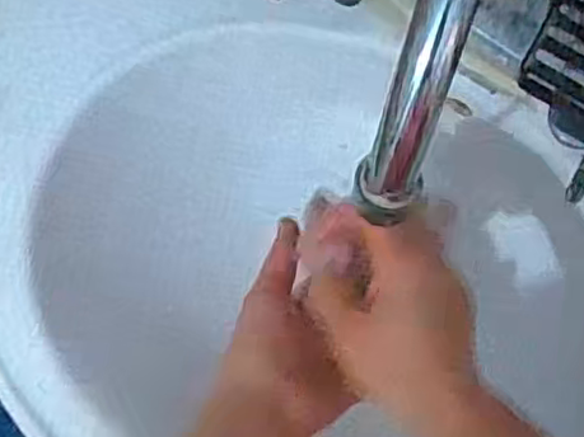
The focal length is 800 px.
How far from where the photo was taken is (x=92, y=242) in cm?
53.0

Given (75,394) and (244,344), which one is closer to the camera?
(244,344)

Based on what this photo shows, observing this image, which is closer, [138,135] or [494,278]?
[138,135]

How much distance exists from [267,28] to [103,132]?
11.6 cm

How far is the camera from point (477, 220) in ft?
1.956

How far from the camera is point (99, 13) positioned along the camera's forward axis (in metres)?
0.519

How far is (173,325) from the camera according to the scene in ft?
1.743

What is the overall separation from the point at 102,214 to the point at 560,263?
29.9 cm

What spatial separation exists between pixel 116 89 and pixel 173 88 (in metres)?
0.032

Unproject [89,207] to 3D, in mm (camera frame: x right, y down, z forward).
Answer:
(-114, -7, 528)

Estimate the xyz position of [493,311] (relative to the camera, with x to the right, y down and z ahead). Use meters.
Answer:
(0.151, 0.070, 0.583)

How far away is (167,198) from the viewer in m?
0.531

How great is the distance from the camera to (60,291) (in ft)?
1.729

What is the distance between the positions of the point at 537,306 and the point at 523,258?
0.038 m

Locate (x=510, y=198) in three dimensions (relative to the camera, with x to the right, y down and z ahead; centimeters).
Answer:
(16.3, -1.5, 57.6)

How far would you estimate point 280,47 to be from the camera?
511 millimetres

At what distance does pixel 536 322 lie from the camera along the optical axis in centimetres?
55.0

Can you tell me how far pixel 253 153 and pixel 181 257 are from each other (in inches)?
3.11

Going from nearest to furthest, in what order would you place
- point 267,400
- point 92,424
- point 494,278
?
point 267,400
point 92,424
point 494,278

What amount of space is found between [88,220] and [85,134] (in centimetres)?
5.2

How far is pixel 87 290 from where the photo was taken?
0.529 meters

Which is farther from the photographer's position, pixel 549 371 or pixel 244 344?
pixel 549 371

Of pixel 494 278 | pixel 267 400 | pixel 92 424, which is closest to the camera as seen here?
pixel 267 400
